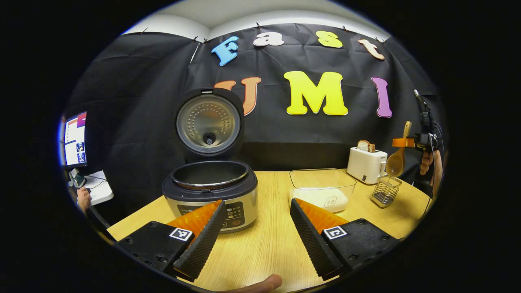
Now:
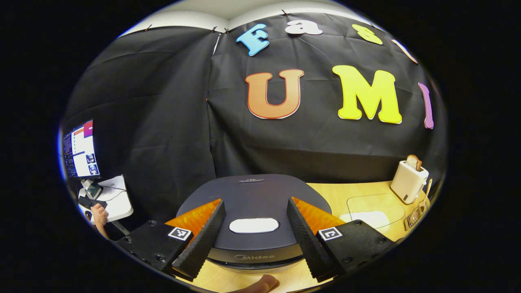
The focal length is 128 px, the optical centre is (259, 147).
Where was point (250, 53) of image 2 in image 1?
[221, 64]
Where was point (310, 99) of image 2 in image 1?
[264, 101]
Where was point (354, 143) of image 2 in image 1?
[302, 133]
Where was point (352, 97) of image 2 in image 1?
[299, 97]
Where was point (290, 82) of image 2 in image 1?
[249, 88]
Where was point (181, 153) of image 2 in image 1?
[157, 149]
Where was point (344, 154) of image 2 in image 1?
[293, 144]
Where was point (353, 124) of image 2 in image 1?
[301, 118]
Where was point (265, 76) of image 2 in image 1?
[230, 83]
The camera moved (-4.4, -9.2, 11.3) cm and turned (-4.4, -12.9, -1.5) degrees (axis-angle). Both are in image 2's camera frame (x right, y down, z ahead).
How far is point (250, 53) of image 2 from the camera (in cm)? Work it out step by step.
Match in image 1: (221, 64)
Lens distortion: too large to triangulate
Depth ≈ 56.2 cm
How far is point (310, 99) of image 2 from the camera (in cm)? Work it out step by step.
Match in image 1: (264, 101)
Lens distortion: too large to triangulate
Depth ≈ 47.1 cm
